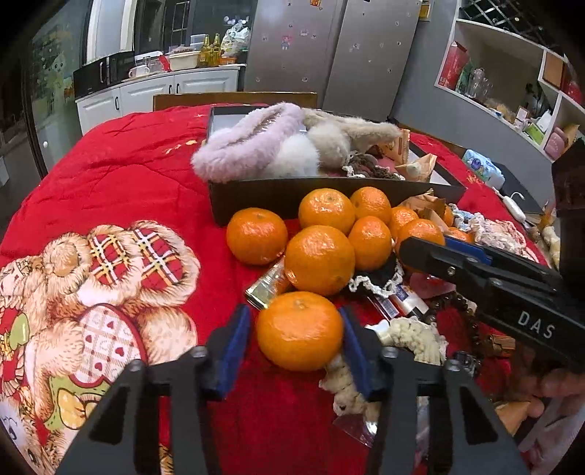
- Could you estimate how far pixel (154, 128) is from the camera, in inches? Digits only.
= 11.1
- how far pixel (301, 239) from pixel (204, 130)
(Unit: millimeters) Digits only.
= 276
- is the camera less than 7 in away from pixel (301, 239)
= yes
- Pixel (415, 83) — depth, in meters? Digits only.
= 0.900
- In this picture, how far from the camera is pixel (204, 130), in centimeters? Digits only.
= 28.1
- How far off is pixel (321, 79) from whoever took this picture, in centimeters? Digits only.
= 93.5
